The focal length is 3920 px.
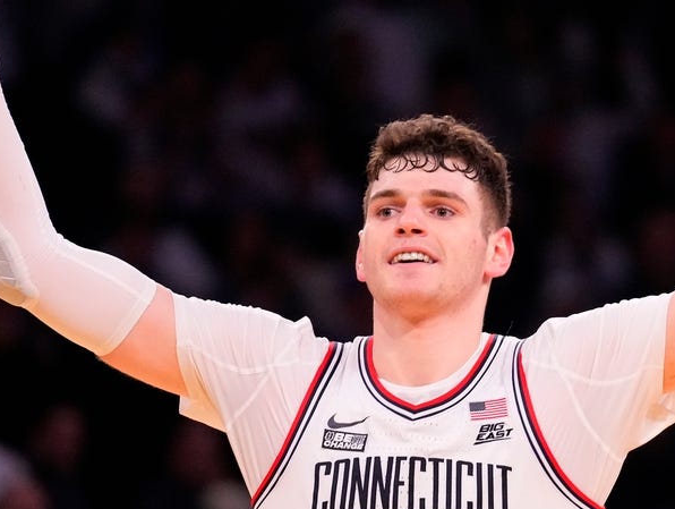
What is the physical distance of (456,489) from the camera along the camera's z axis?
9.94 m

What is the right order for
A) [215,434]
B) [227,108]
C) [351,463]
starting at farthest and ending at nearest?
[227,108] → [215,434] → [351,463]

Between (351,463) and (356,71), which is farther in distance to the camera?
(356,71)

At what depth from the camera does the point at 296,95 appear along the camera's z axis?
2631cm

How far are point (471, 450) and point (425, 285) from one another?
20.1 inches

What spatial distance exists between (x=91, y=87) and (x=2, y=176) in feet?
48.7

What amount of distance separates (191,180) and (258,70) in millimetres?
1237

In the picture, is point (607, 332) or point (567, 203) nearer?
point (607, 332)

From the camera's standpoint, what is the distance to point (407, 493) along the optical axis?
32.7 feet

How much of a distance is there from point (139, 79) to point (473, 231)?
15231 mm

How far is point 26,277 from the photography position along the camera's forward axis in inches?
408

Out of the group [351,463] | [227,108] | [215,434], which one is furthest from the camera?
[227,108]

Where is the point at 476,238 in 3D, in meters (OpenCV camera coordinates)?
(0.38, -0.04, 10.63)

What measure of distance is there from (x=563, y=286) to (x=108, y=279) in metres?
14.2

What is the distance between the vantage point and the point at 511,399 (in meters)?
10.3

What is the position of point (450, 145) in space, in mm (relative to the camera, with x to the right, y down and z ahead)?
(310, -299, 10793)

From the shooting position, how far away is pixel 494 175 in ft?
36.0

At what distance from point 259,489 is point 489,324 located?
12.8 m

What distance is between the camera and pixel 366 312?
2363cm

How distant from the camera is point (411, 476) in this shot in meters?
10.0

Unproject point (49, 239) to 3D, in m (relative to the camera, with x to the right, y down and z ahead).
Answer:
(-0.77, -0.04, 10.50)

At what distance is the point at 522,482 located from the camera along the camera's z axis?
32.7 ft

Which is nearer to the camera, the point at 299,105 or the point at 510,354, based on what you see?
the point at 510,354
